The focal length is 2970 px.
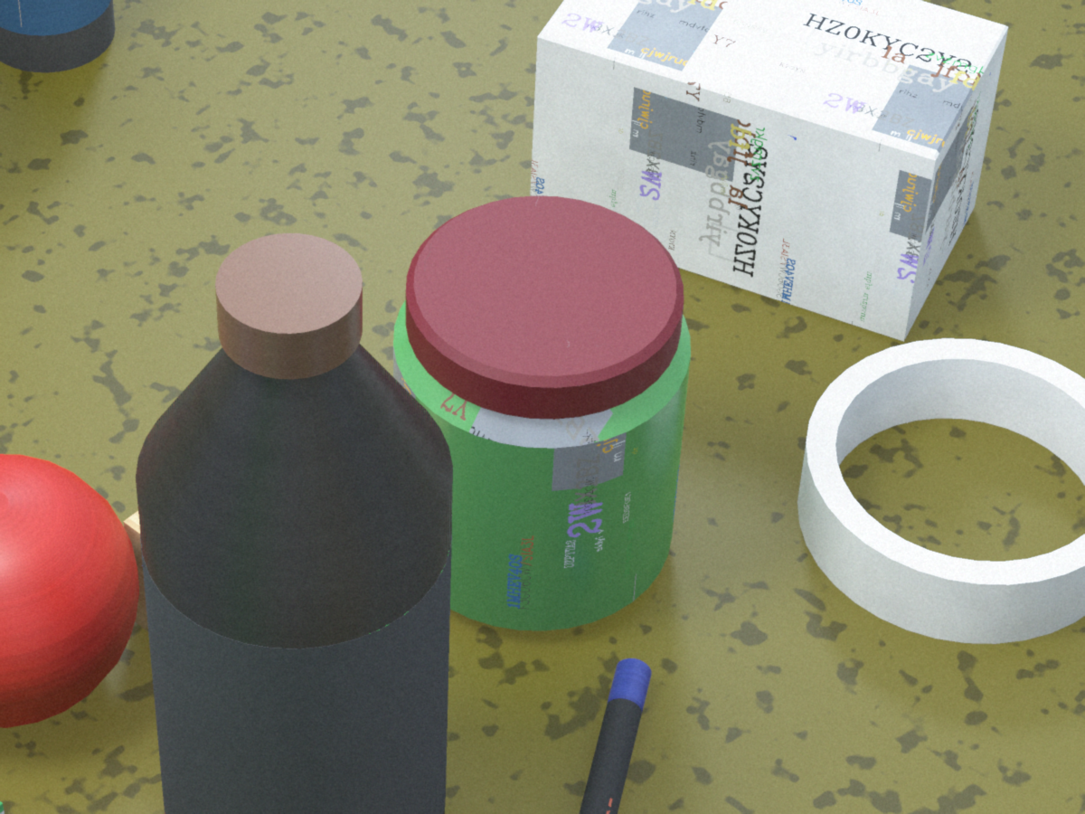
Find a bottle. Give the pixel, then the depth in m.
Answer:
[297,558], 0.622 m

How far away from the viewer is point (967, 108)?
841mm

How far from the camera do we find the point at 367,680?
0.651 metres

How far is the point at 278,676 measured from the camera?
643 mm

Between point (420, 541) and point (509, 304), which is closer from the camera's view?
point (420, 541)

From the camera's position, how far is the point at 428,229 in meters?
0.897

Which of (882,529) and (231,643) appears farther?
(882,529)

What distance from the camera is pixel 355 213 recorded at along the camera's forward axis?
0.901 metres

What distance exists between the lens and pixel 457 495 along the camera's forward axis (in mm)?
752

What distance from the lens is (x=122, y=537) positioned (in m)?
0.744

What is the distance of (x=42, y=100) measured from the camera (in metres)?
0.932

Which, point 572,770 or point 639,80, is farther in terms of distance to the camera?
point 639,80

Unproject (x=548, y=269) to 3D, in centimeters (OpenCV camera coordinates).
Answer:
(0.1, -3.4, 74.6)

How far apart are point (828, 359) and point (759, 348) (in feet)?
0.067

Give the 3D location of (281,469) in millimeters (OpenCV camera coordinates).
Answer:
(-54, 13, 616)

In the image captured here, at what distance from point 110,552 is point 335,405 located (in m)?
0.140

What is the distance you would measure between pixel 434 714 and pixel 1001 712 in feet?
0.559

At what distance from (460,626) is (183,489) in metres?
0.175
